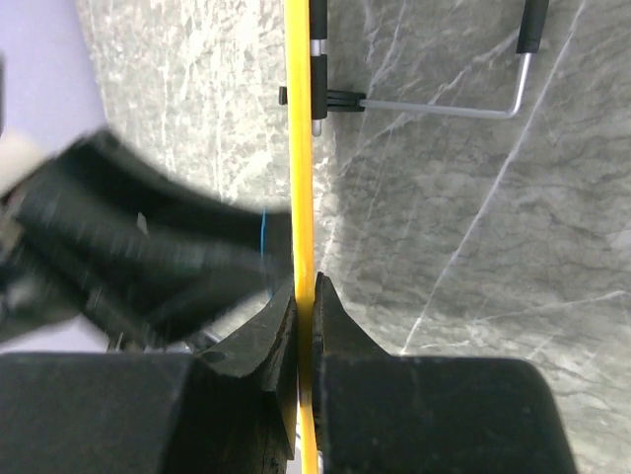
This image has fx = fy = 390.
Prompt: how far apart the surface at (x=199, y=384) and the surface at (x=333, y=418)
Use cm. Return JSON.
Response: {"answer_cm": 1.4}

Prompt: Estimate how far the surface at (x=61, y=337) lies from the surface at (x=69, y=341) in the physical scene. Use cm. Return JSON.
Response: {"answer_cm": 1.8}

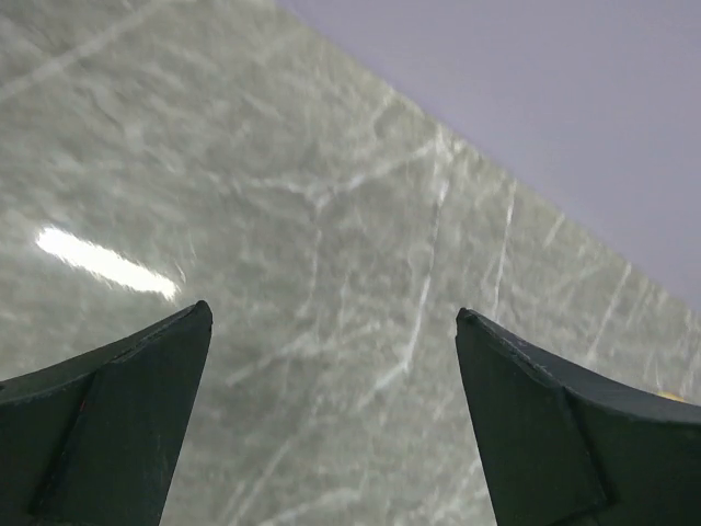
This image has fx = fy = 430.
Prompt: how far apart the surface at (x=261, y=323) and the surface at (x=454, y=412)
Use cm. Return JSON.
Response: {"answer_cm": 23.2}

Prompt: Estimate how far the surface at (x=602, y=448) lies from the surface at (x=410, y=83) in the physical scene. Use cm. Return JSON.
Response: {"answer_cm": 44.8}

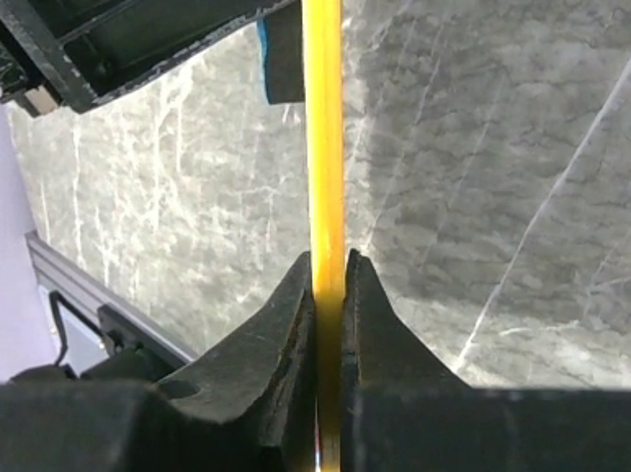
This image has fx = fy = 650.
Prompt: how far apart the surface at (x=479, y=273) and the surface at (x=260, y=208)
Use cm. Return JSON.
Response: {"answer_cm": 17.2}

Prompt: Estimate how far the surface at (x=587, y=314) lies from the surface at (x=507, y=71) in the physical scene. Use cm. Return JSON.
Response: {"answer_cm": 11.2}

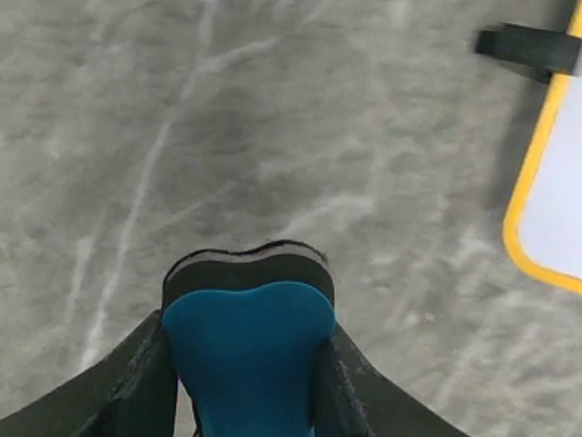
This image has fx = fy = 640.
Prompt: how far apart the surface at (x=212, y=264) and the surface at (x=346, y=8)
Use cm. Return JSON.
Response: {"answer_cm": 13.5}

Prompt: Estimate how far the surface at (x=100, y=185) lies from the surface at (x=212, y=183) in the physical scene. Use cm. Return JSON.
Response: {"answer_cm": 4.0}

